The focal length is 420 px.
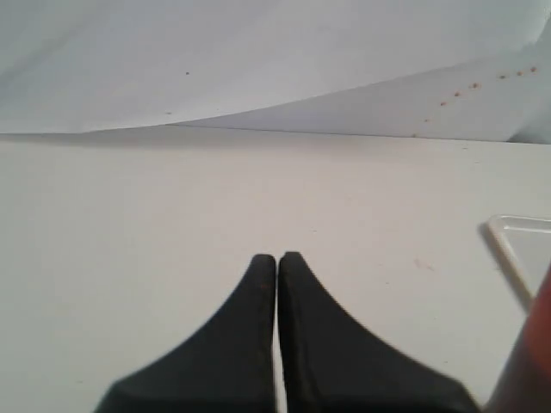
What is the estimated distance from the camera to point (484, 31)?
1.776 ft

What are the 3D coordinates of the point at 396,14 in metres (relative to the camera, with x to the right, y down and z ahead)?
(0.152, -0.216, 0.532)

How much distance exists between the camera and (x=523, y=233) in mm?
467

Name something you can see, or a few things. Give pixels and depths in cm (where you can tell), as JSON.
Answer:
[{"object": "bottle", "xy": [527, 361]}, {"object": "tray", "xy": [516, 249], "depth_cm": 44.1}]

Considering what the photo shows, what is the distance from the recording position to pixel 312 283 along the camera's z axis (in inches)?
3.99

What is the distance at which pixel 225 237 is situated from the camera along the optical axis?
0.44 m

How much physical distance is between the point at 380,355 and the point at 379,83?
1.923 ft

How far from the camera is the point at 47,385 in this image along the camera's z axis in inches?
11.46

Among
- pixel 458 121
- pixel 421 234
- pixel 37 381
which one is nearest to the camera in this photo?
pixel 37 381

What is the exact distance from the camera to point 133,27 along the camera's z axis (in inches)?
21.03

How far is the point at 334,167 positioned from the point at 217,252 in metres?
0.23

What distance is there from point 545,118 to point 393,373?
70.6 cm

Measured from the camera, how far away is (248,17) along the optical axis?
53.2 centimetres

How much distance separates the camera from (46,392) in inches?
11.29

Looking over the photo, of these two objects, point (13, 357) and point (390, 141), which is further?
point (390, 141)

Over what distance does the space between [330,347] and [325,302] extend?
0.74 inches

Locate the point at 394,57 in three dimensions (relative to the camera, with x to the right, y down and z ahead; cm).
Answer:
(16.0, -17.2, 56.3)

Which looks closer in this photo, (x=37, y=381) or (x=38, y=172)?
(x=37, y=381)
